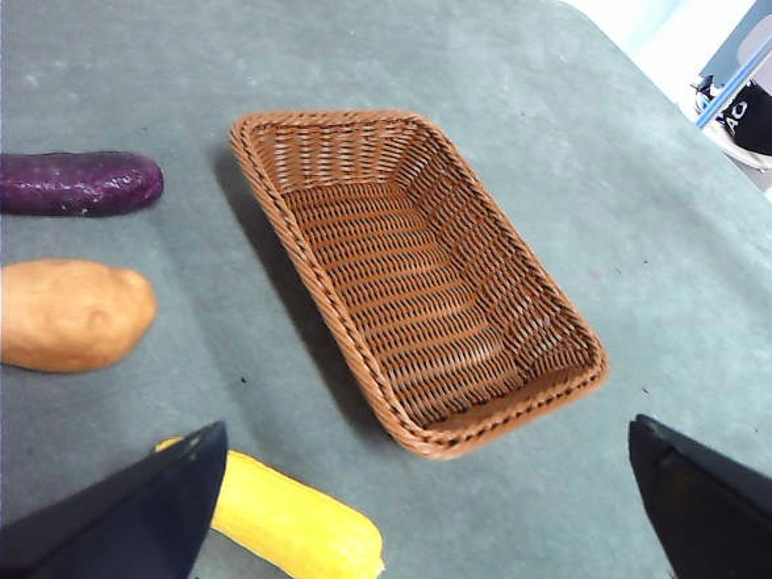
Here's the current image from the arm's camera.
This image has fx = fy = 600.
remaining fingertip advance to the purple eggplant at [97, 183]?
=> 295 millimetres more.
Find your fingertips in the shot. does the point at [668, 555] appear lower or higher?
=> In the shot, the point at [668, 555] appears lower than the fingertips.
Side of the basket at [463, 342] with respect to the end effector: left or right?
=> Right!
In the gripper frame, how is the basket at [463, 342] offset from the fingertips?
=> In the gripper's own frame, the offset from the fingertips to the basket at [463, 342] is 25 millimetres to the right, 114 millimetres down and 331 millimetres forward.
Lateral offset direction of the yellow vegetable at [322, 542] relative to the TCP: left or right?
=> Left!
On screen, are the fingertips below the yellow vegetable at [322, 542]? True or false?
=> False.
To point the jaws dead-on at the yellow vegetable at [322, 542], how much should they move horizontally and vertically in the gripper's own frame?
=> Aligning the claw with the yellow vegetable at [322, 542] in the tool frame takes 56 millimetres to the left and 143 millimetres down.
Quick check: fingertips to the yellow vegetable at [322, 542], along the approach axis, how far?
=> 140 millimetres in the pointing direction.
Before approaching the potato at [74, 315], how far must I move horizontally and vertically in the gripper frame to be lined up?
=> The sideways and vertical offset from the gripper's axis to the potato at [74, 315] is 186 millimetres to the left and 37 millimetres down.
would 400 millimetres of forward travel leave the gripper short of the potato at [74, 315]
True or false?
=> false
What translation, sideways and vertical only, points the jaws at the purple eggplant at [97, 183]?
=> The offset is 220 millimetres to the left and 15 millimetres up.
